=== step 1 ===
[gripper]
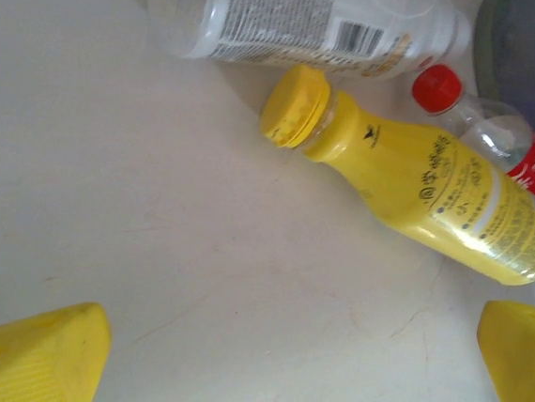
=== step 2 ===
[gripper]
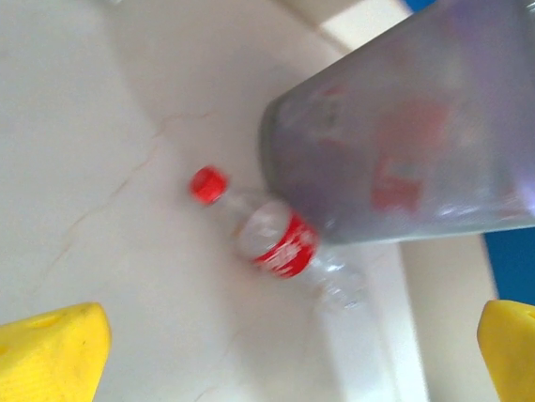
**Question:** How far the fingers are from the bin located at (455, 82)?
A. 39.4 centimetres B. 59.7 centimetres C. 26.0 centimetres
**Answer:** C

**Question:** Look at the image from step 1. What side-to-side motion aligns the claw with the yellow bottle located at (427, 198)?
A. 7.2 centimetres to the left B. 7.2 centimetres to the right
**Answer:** B

